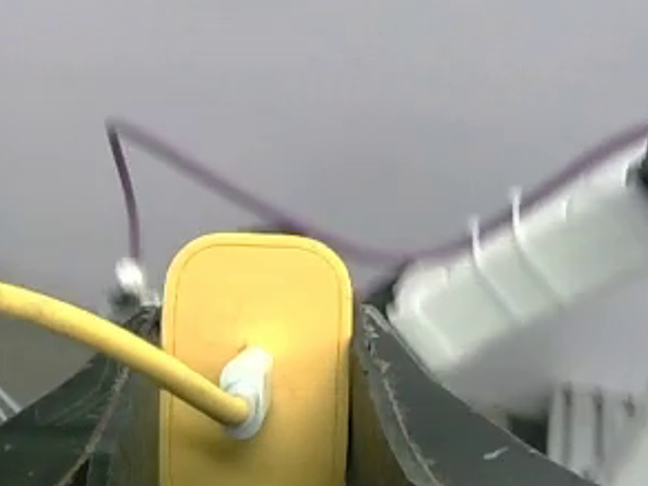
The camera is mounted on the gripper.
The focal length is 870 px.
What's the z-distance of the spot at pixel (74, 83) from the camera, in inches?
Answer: Estimated at 35.3 inches.
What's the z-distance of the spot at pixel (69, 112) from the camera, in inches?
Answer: Estimated at 36.0 inches.
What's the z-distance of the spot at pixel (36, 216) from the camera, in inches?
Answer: Estimated at 39.3 inches.
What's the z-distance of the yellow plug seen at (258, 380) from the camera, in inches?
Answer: Estimated at 4.7 inches.
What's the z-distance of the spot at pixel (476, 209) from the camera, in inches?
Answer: Estimated at 33.5 inches.
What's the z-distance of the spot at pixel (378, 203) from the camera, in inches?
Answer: Estimated at 34.4 inches.
